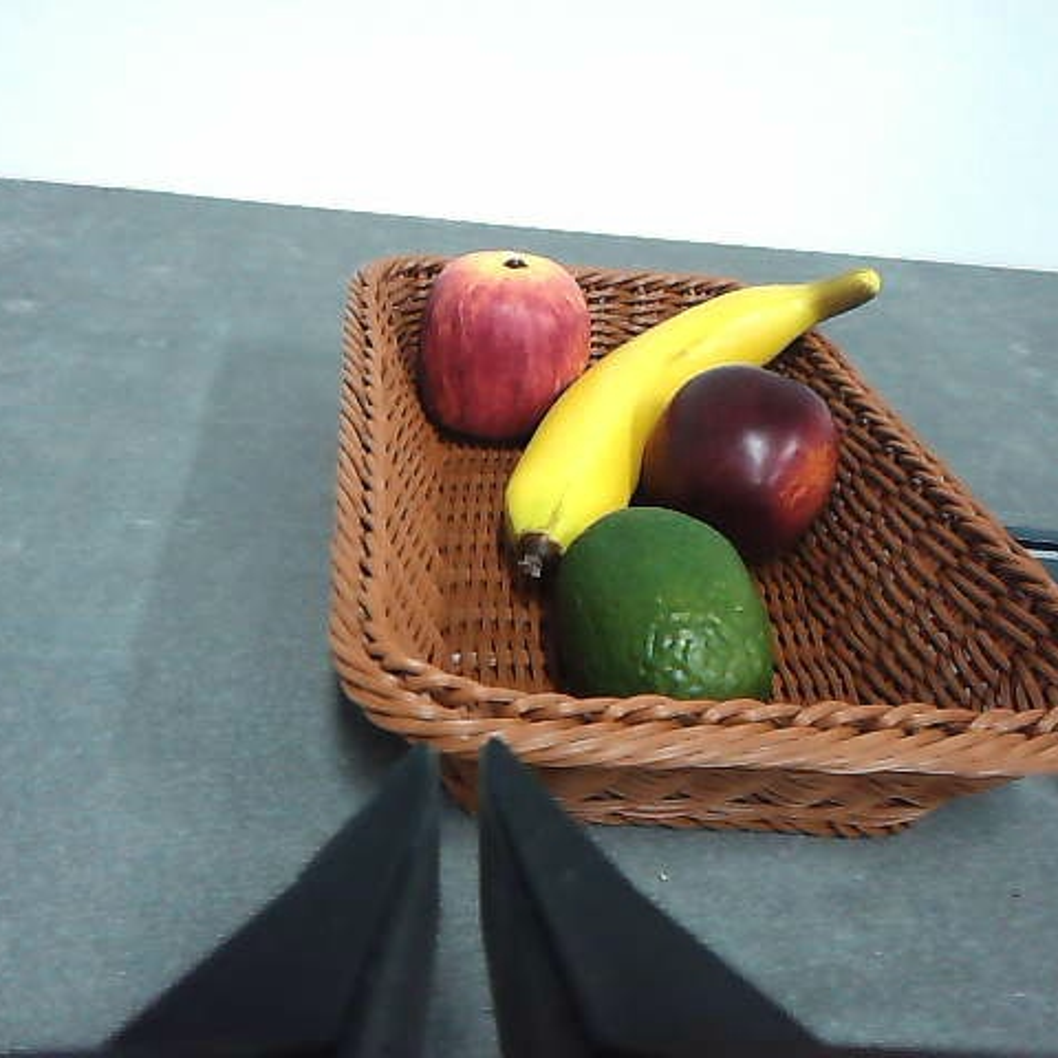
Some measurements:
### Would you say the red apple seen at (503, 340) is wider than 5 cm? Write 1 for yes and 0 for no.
1

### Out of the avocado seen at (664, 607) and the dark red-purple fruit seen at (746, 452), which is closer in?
The avocado is the nearer one.

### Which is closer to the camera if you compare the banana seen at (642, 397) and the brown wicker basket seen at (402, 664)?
The brown wicker basket sits closer.

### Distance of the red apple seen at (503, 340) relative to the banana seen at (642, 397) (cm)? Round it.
Roughly 6 cm.

